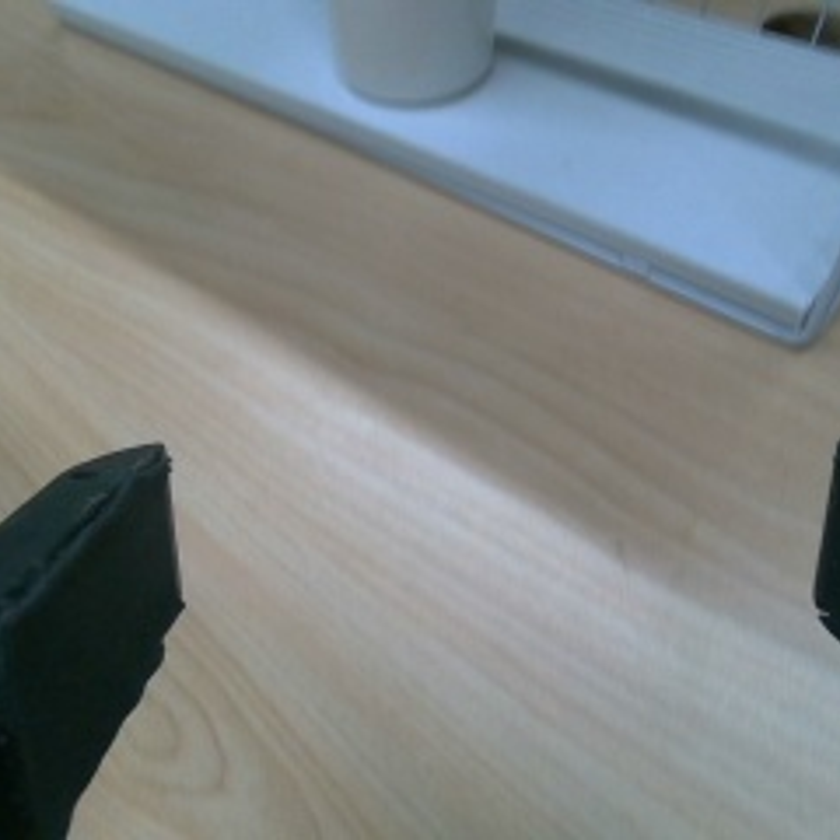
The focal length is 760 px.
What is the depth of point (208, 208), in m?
0.29
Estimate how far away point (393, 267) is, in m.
0.26
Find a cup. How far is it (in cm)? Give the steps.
Location: (411, 43)
Endpoints: (337, 52), (491, 52)
Size in the image = 491 - 337 = 154 px
True size ≈ 5.9 cm
Depth = focal length * true size / size in the image = 760 * 5.9 / 154 = 29.1 cm
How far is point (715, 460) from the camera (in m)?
0.21
